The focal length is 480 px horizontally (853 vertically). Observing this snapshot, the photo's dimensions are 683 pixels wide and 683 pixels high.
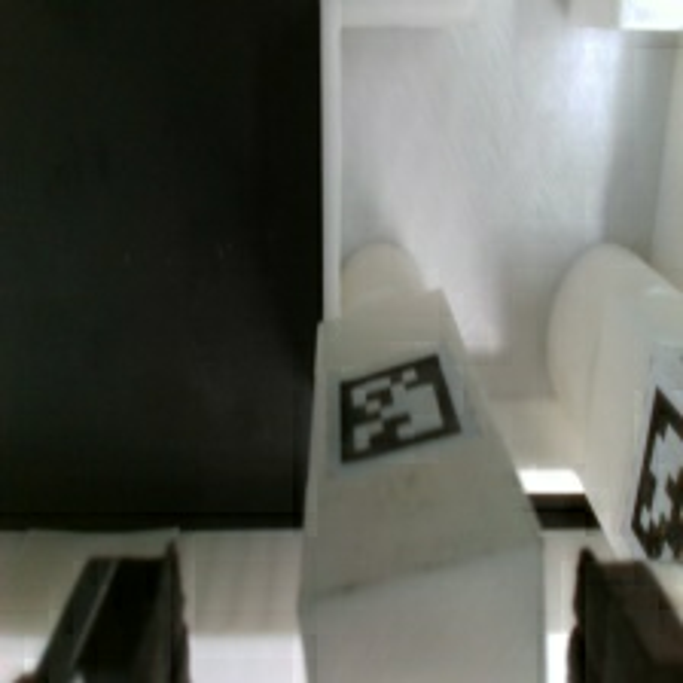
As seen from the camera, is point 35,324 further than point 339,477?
Yes

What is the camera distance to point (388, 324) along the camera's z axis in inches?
4.39

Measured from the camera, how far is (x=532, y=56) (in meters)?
0.135

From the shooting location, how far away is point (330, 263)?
0.119 m

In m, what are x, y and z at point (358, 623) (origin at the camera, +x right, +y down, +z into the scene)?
(0.002, 0.021, 0.062)

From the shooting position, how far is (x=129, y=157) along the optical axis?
13.9cm

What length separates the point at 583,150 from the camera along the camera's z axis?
5.54 inches

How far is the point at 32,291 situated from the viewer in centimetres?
14.6

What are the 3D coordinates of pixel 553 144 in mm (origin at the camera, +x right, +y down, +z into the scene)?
(60, -31, 140)

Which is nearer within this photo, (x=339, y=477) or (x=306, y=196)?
(x=339, y=477)

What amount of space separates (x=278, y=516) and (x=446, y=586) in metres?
0.109

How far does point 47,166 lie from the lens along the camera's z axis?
13.9 cm

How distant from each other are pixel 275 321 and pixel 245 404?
0.062ft

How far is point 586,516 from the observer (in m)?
0.157

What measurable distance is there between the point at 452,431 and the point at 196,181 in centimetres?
9.2

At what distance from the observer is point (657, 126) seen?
0.140 meters

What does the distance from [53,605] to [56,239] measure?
0.203ft

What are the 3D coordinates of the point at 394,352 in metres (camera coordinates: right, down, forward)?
(0.010, 0.002, 0.102)

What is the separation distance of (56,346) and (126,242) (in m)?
0.031

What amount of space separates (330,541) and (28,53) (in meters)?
0.122

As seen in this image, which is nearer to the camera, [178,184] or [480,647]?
[480,647]
